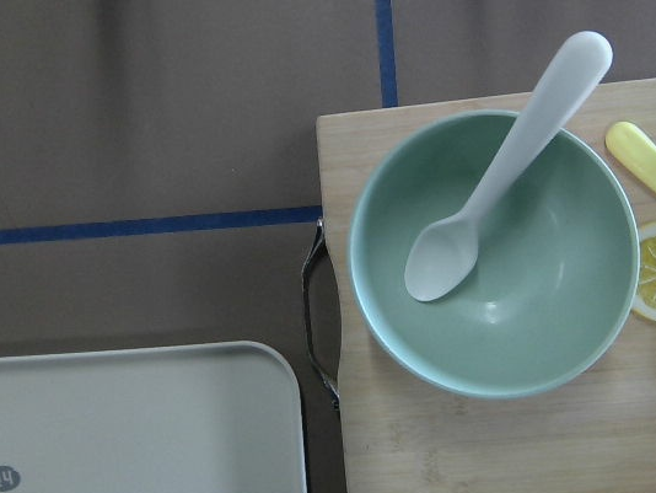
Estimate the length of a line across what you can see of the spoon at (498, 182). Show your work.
True span ≈ 16.1 cm
Edges: (412, 296), (606, 39)
Span in pixels = √((606 − 412)² + (296 − 39)²) = 322 px
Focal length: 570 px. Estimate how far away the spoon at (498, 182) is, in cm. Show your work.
Depth = focal length × true span / span in pixels = 570 × 16.1 / 322 = 28.5 cm
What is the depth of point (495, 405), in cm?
33.4
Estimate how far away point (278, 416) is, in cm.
35.7
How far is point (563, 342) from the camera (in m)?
0.28
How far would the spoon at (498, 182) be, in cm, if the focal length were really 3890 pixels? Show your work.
Depth = focal length × true span / span in pixels = 3890 × 16.1 / 322 = 194.5 cm
